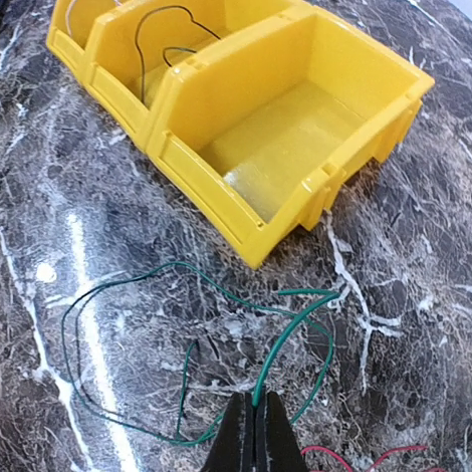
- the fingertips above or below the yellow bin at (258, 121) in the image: Below.
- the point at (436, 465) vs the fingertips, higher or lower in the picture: Lower.
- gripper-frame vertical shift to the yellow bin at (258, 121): Up: 5.0 cm.
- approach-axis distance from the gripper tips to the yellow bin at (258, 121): 23.4 cm.
